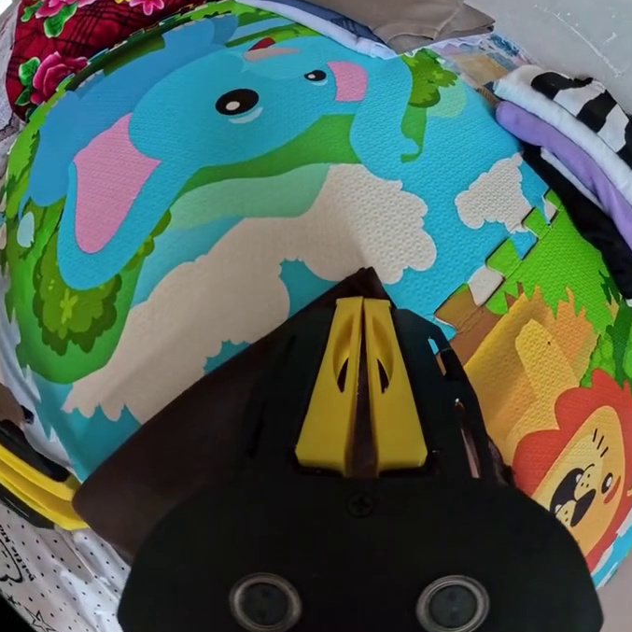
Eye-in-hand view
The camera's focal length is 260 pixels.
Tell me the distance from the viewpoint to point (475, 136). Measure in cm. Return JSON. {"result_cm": 22.8}
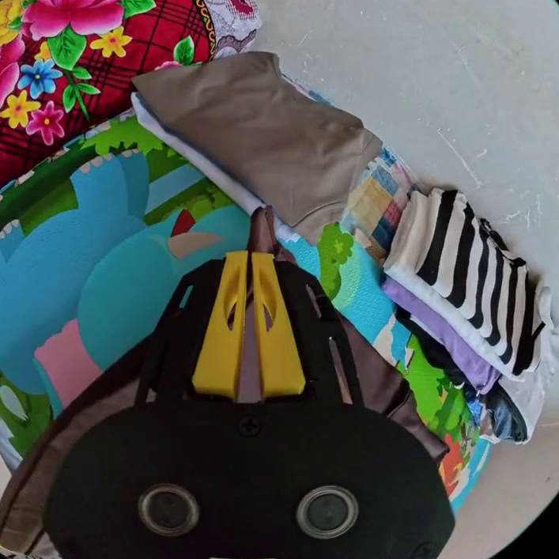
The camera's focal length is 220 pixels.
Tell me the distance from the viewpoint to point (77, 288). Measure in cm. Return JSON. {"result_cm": 21.2}
